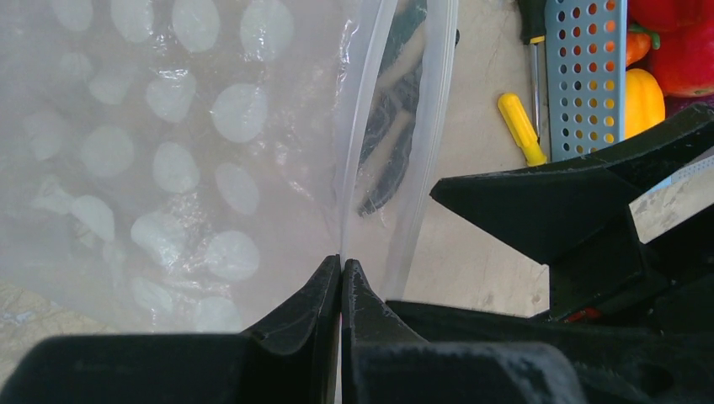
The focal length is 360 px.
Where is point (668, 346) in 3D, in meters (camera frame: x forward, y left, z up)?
(0.089, -0.076, -0.035)

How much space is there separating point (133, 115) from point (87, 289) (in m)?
0.135

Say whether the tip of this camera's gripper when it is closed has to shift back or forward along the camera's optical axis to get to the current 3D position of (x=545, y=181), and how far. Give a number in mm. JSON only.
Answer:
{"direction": "forward", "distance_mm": 21}

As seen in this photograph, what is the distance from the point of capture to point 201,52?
0.825ft

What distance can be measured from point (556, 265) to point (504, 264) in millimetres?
229

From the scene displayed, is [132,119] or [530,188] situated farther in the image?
[132,119]

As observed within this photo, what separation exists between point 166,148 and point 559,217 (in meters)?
0.257

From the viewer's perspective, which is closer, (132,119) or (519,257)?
(132,119)

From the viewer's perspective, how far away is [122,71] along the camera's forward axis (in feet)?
0.792

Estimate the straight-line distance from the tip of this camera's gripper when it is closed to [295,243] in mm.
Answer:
166

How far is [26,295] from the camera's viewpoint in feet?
0.848

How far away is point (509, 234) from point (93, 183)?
0.276 meters

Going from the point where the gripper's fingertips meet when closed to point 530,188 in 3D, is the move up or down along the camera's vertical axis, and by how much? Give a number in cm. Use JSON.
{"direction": "up", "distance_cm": 3.2}

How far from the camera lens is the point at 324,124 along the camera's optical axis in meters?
0.287

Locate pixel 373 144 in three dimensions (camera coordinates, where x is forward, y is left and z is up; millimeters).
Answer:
(311, -10, 51)

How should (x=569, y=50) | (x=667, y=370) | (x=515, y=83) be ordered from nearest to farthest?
1. (x=667, y=370)
2. (x=569, y=50)
3. (x=515, y=83)

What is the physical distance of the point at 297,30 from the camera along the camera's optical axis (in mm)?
264

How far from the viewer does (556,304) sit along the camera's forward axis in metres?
0.174

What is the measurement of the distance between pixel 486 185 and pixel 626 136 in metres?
0.226

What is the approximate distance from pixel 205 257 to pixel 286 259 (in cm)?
6.5

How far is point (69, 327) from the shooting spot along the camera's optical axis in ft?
0.899

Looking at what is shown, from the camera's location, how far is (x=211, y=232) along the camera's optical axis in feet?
0.943

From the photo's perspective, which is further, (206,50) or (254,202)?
(254,202)

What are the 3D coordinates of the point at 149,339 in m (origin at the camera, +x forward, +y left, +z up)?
(0.031, 0.018, -0.012)

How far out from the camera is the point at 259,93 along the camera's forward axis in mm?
268

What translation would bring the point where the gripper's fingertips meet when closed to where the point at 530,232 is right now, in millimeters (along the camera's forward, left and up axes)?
(40, -95, 9)

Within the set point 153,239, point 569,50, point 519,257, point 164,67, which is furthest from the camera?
point 519,257
